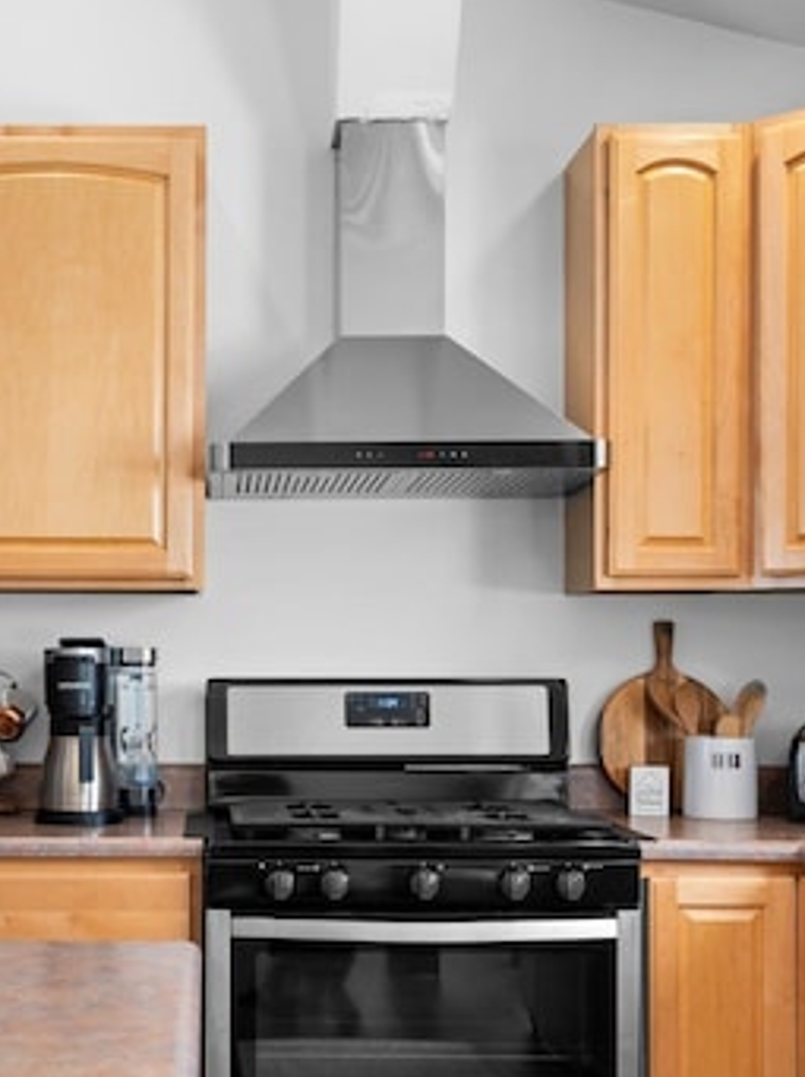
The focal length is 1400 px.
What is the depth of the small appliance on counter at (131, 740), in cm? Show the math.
Edges: (131, 646), (137, 815)
Real span ≈ 36.3 cm
Apparent span = sqrt((137 - 131)^2 + (815 - 646)^2) = 169 px
Distance from the camera = focal length * real span / apparent span = 1400 * 36.3 / 169 = 300.7 cm
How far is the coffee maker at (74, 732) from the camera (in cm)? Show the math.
Edges: (78, 641), (78, 825)
Real span ≈ 37.5 cm
Apparent span = 825 - 641 = 184 px
Distance from the camera = focal length * real span / apparent span = 1400 * 37.5 / 184 = 285.3 cm
